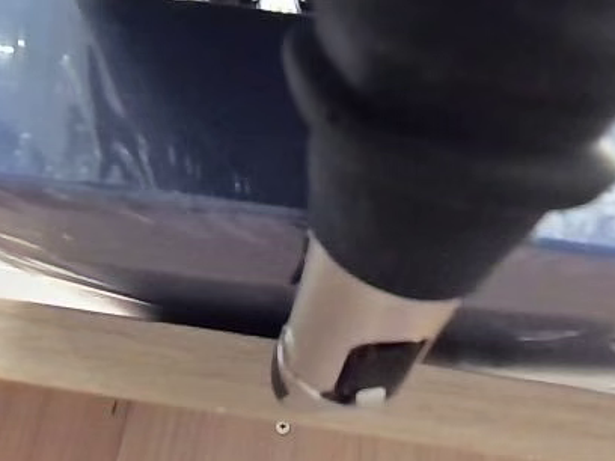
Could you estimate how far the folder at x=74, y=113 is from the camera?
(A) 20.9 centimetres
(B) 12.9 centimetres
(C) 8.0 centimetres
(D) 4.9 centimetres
C
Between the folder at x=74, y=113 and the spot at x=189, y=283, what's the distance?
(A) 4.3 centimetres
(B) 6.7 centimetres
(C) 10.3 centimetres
A
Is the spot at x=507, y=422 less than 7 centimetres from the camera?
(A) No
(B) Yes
A
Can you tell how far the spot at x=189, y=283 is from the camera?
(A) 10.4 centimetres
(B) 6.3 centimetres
A
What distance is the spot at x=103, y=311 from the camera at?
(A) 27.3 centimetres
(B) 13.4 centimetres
B
